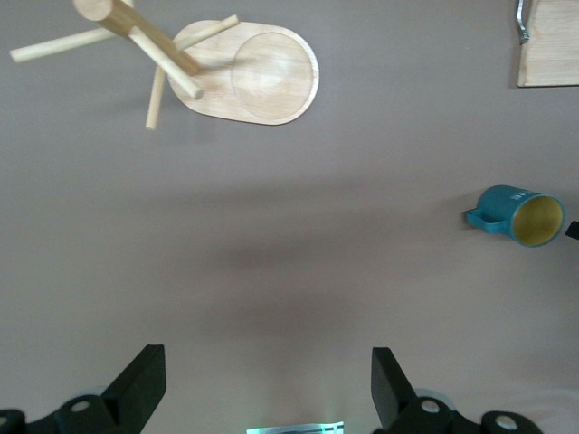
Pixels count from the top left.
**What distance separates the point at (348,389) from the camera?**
About 0.676 meters from the camera.

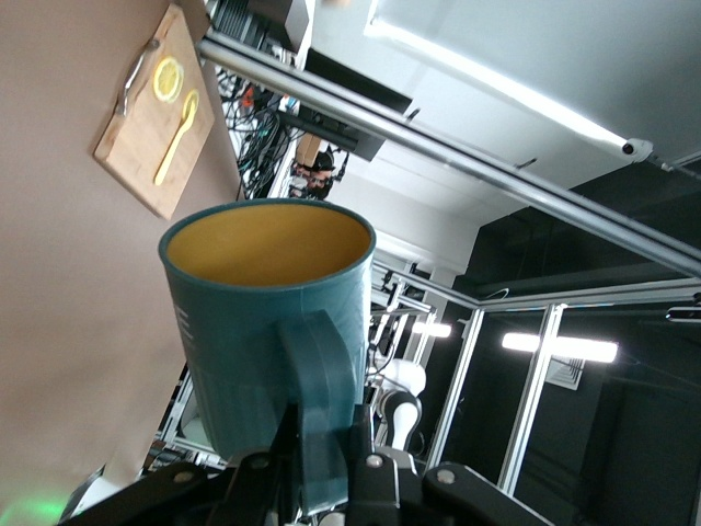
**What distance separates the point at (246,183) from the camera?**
About 1.603 meters from the camera.

